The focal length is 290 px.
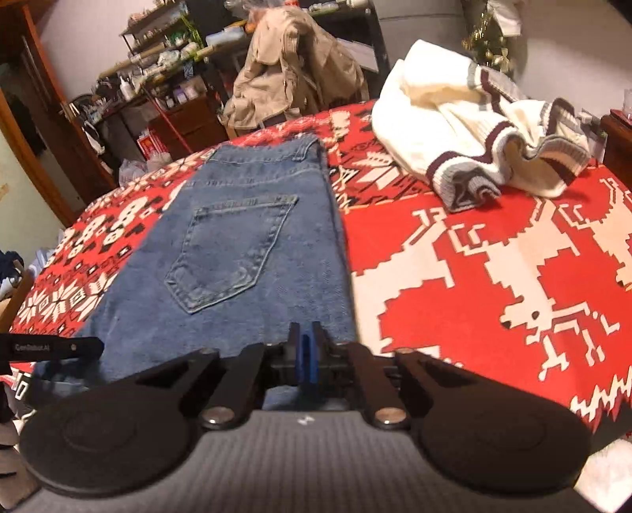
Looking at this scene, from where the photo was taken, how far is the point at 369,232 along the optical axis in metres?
0.23

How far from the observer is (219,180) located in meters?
0.34

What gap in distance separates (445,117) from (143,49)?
7.674 ft

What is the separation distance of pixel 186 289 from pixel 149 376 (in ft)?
0.58

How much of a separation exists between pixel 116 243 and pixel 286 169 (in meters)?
0.29

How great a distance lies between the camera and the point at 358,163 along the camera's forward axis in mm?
318

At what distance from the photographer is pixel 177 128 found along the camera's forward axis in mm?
1724

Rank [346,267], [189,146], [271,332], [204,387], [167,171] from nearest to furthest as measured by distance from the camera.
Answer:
[204,387]
[271,332]
[346,267]
[167,171]
[189,146]

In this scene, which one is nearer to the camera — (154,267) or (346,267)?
(346,267)

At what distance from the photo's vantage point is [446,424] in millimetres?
48

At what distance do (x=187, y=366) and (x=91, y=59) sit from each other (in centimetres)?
286.3

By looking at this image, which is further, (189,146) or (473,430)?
(189,146)

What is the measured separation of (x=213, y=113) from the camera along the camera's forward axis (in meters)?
1.69

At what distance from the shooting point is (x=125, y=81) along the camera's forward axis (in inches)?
60.98

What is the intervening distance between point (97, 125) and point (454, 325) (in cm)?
268.1

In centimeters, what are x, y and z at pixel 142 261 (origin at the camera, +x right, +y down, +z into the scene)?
(-17.7, 0.2, 28.5)

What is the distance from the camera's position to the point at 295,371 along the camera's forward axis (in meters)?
0.09

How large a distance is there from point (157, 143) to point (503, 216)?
2.27 metres

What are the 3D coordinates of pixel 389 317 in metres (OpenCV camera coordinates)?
(0.053, 0.036, 0.176)

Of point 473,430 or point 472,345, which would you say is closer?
point 473,430

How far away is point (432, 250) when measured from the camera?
20.1 centimetres

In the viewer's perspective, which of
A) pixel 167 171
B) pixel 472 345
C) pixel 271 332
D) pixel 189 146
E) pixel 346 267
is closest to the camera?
pixel 472 345

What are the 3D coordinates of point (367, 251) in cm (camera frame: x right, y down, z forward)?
(4.7, -0.5, 22.0)
